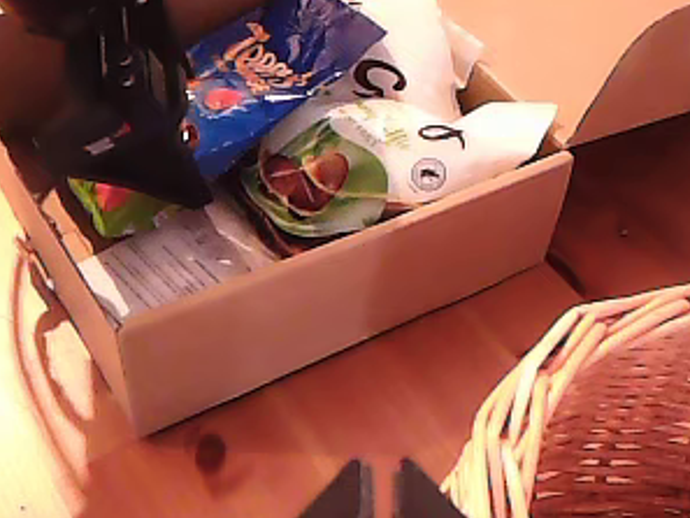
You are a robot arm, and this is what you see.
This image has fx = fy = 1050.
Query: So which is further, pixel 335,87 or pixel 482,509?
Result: pixel 335,87
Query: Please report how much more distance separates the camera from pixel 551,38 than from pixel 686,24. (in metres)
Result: about 0.093 meters
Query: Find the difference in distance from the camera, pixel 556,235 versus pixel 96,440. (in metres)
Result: about 0.082 meters
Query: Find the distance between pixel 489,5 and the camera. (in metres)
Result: about 0.518 meters
